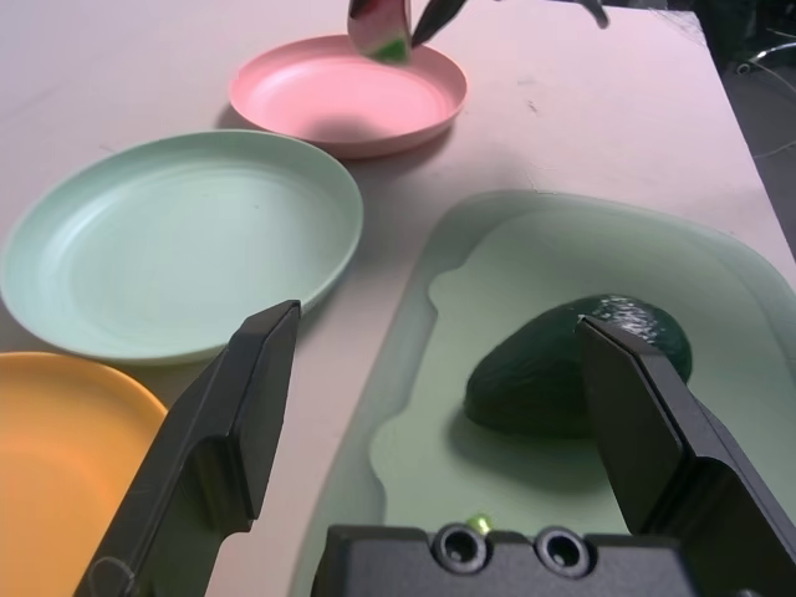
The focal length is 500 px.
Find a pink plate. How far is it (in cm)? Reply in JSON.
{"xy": [311, 90], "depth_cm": 44.6}
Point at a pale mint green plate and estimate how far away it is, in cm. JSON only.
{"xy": [142, 261], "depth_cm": 28.9}
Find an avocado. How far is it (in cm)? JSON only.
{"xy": [526, 384], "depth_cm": 19.8}
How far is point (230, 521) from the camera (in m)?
0.089
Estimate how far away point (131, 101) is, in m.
0.422
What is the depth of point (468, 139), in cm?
40.3
